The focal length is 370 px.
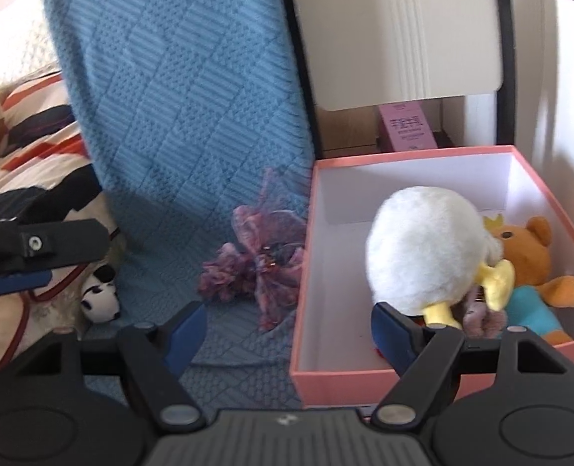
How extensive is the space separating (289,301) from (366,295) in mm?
97

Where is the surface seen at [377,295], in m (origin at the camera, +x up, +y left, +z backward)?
(-0.051, -0.073, -0.290)

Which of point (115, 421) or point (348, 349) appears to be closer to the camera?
point (115, 421)

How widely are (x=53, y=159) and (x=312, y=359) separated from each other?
24.26 inches

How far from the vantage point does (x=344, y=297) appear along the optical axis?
452mm

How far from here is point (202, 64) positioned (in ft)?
1.43

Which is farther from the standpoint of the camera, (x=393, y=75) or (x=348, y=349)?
(x=393, y=75)

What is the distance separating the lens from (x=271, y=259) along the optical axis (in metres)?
0.47

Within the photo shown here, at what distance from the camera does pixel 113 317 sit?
19.40 inches

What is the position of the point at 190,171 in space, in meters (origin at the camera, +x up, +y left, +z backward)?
(0.091, 0.145, -0.532)

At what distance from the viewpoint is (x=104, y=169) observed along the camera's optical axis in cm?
53.6

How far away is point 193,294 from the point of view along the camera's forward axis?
514 millimetres

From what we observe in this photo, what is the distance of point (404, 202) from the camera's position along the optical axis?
27.0 cm

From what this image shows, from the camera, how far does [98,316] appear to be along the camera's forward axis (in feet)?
1.56

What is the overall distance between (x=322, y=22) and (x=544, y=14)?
1.403 ft

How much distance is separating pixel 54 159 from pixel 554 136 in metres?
0.94

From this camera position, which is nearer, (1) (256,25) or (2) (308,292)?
(2) (308,292)

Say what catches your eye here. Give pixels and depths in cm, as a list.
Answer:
- purple bow (256, 256): 46.2 cm
